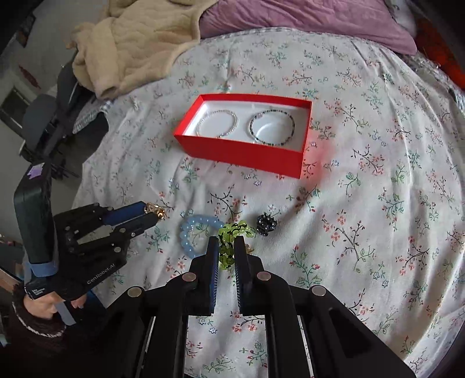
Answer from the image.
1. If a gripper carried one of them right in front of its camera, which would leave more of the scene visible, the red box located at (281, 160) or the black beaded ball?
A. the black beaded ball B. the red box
A.
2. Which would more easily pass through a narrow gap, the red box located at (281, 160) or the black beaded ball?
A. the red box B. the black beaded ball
B.
